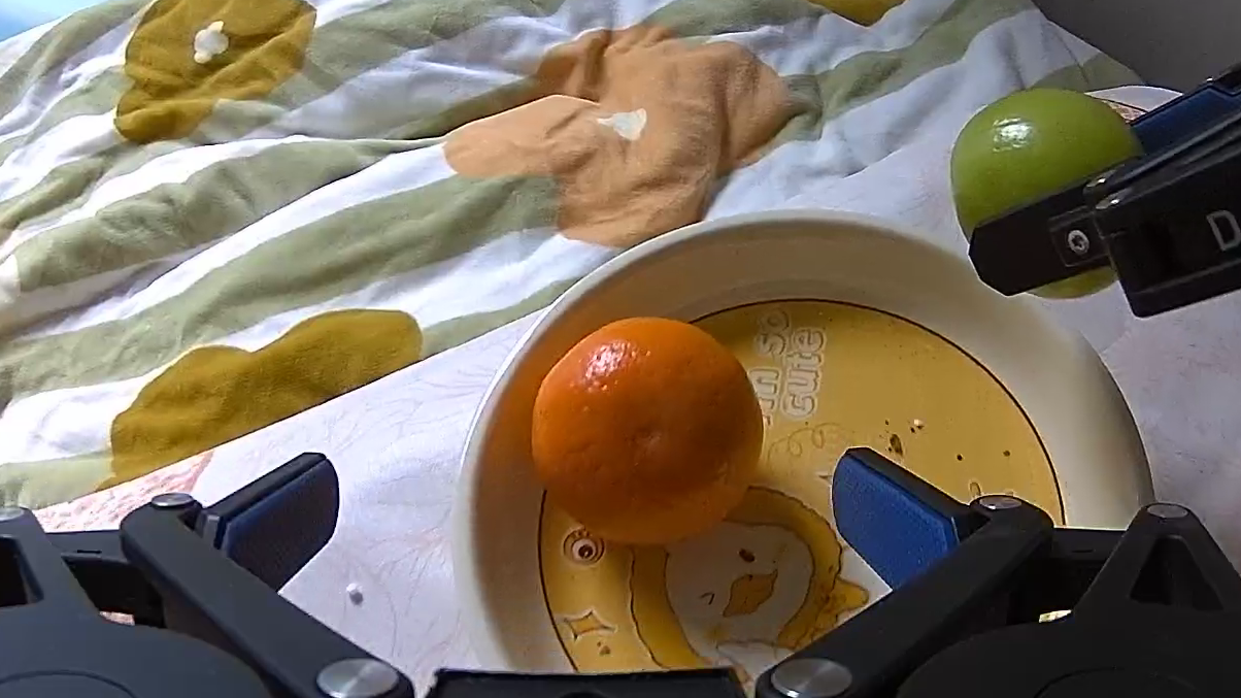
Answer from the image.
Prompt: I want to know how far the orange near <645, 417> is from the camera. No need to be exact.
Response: That's 19 cm.

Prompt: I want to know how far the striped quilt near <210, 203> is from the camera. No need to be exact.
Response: That's 62 cm.

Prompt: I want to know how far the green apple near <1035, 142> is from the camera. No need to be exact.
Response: That's 15 cm.

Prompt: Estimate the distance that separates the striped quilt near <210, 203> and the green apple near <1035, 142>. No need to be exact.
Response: roughly 64 cm

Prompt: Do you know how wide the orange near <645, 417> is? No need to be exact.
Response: Somewhere near 6 cm.

